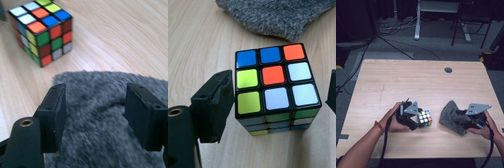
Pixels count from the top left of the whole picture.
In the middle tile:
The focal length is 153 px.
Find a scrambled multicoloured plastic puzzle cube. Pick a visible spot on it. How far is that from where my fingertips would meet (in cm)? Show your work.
Where the fingertips would meet: pixel (284, 86), depth ≈ 11.2 cm
Scrambled multicoloured plastic puzzle cube: pixel (275, 85), depth ≈ 9.6 cm
Ahead = object depth - fingertip depth = 9.6 - 11.2 = -1.6 cm
Right of the fingertips ≈ -0.7 cm
Down from the fingertips ≈ -0.1 cm
Total distance = sqrt(ahead^2 + right^2 + down^2) = sqrt((-1.6)^2 + (-0.7)^2 + (-0.1)^2) = 1.7 cm
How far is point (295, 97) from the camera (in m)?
0.09
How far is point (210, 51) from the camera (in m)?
0.20
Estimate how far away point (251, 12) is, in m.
0.18
